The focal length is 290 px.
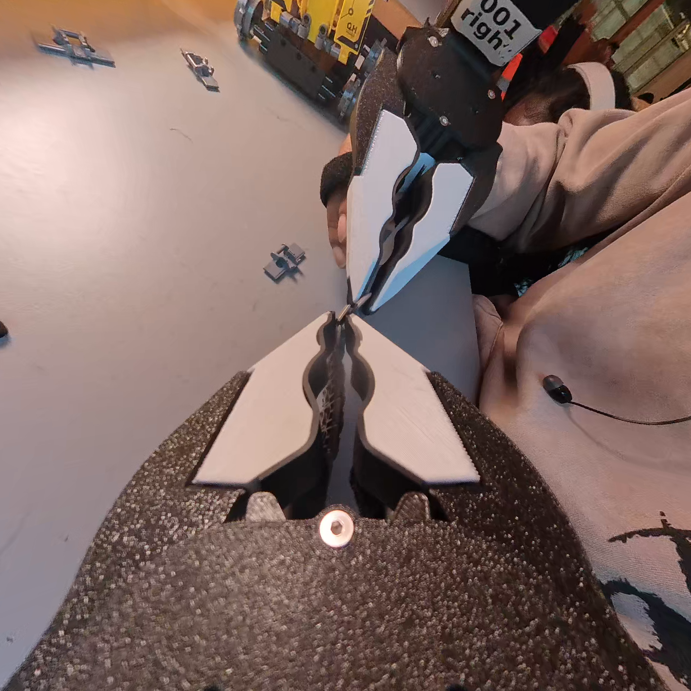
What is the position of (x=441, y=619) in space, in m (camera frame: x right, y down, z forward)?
(0.014, 0.040, 0.042)

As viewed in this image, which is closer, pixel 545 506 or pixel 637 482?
pixel 545 506

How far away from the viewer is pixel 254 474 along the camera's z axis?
0.065m

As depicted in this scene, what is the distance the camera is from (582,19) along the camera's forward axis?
3725mm

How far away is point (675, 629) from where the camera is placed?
14.2 cm

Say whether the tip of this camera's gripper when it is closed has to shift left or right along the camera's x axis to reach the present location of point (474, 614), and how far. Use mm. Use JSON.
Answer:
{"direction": "right", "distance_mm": 19}

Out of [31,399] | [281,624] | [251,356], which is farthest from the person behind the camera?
[251,356]

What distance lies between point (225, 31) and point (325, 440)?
38.7 cm

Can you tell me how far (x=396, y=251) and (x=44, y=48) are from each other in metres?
0.246

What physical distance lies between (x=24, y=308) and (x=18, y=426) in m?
0.050

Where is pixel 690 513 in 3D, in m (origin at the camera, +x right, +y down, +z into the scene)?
(0.180, 0.087, 0.151)

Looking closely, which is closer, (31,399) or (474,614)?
(474,614)

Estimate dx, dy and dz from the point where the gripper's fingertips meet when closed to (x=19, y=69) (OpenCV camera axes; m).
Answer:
(-0.183, -0.140, 0.010)

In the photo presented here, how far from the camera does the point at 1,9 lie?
0.561 feet

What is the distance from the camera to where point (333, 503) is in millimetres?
159

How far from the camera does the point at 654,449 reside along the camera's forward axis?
0.558ft

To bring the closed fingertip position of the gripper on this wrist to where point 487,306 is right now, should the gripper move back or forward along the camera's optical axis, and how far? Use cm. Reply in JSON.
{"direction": "forward", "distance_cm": 18.0}

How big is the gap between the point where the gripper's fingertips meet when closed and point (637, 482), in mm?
194

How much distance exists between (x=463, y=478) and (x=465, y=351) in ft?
0.762

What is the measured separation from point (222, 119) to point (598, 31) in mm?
6581

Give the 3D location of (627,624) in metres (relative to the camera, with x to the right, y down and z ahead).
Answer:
(0.151, 0.150, 0.155)

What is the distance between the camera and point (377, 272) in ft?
0.502

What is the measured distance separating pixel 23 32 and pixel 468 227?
1.234 feet

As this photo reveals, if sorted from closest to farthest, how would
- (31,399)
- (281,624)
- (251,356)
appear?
(281,624) < (31,399) < (251,356)

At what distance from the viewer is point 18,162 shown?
0.474 feet

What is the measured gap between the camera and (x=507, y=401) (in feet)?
0.775

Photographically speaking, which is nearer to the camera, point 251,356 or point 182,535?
point 182,535
